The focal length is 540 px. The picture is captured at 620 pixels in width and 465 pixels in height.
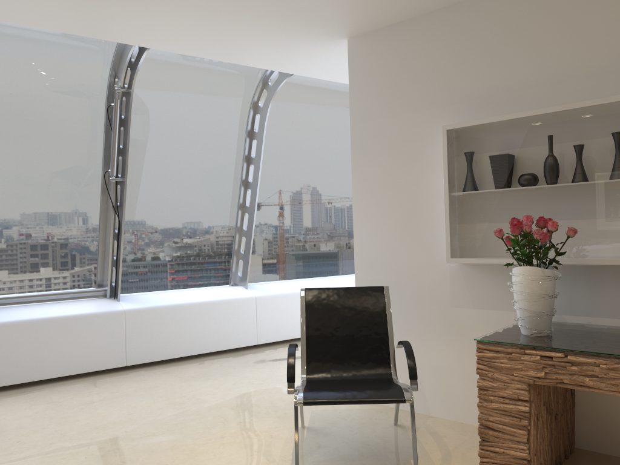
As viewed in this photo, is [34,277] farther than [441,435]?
Yes

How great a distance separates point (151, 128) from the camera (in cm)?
570

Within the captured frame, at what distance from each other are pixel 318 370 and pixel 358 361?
10.6 inches

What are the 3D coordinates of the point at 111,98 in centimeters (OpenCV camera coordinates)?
(-197, -133, 534)

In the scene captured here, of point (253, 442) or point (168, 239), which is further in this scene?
point (168, 239)

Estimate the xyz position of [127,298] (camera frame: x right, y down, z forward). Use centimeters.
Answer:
(-196, 71, 577)

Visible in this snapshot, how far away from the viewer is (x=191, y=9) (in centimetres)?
367

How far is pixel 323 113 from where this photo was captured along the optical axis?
6.84 meters

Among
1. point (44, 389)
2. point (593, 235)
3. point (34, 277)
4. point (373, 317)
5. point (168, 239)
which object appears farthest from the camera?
point (168, 239)

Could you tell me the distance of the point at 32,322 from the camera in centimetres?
500

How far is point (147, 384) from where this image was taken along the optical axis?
16.3 ft

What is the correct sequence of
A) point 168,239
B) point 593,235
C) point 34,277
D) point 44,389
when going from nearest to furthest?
point 593,235, point 44,389, point 34,277, point 168,239

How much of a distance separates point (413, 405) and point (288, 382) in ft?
2.33

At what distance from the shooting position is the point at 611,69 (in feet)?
10.1

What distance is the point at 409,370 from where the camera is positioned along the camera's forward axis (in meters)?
3.10

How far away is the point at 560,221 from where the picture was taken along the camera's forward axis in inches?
123

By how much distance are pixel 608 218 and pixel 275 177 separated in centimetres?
436

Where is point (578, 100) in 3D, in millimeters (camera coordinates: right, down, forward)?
(1600, -788, 3199)

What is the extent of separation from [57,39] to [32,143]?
1012mm

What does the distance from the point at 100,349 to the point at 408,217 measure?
3.38 meters

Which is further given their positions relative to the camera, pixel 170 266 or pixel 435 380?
pixel 170 266

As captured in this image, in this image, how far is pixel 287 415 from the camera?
3979 millimetres

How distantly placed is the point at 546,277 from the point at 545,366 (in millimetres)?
467
